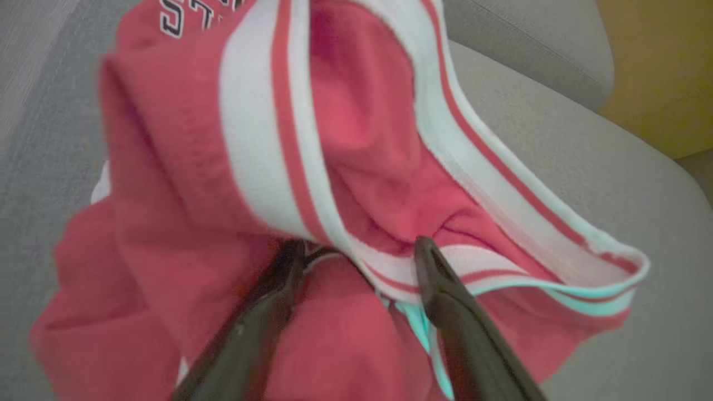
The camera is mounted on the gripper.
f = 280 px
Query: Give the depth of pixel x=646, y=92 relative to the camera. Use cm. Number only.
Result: 51.8
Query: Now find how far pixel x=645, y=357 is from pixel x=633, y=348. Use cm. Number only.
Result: 3.0
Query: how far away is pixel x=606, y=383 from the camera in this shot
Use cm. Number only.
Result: 26.9
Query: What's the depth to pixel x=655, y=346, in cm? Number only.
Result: 33.0
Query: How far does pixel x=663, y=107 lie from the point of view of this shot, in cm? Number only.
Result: 50.6
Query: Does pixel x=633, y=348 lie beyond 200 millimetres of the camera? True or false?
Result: True
